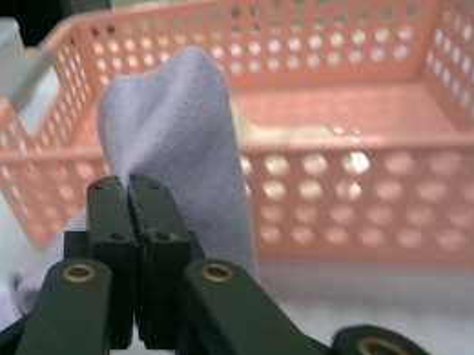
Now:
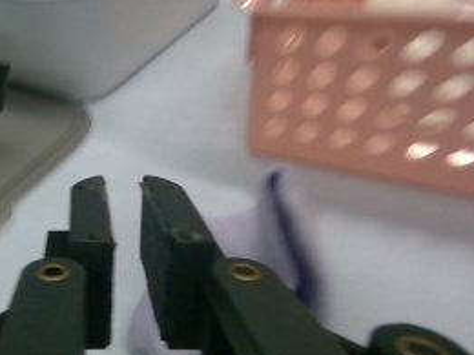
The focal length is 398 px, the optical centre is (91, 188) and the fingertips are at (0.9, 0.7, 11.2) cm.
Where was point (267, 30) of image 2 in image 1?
out of view
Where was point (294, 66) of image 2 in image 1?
[20, 189]
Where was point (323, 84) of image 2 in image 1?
[46, 198]
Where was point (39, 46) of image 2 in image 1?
out of view
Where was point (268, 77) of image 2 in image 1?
[11, 197]
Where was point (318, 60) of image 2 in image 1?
[32, 184]
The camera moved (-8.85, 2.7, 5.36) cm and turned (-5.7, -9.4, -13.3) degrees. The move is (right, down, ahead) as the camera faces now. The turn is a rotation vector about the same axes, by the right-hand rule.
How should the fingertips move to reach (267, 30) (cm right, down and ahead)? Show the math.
Match in image 1: out of view, so can't triangulate
Depth ≈ 17.0 cm
Right of the camera ≈ 7.5 cm
Down from the camera ≈ -6.9 cm
From the fingertips = (right, down, depth) - fingertips = (7.5, -6.9, 17.0) - (0.9, 0.7, 11.2) = (6.6, -7.6, 5.8) cm
Between the fingers? no
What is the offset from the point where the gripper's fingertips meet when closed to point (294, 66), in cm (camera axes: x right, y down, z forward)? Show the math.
Match in image 1: (20, 189)
Lens distortion: small
Without the rotation = (20, 189) rotated by (5.7, 9.4, 13.3) degrees = (91, 141)
Disparity in x = 91 - 294 = -203 px
Pixels from centre = 91 - 91 = 0 px
Depth = (focal length × move right - pixels from centre × move ahead) / disparity = (398 × (-8.85) - 0 × 5.36) / (-203) = (-3522.3 - 0) / (-203) = -3522.3 / (-203) = 17.4 cm
Right of the camera = (x - centre x) × depth / focal length = (294 - 91) × 17.4 / 398 = 8.9 cm
Down from the camera = (y - centre y) × depth / focal length = (66 - 188) × 17.4 / 398 = -5.3 cm
From the fingertips = (right, down, depth) - fingertips = (8.9, -5.3, 17.4) - (0.9, 0.7, 11.2) = (8.0, -6.0, 6.2) cm
Between the fingers? no
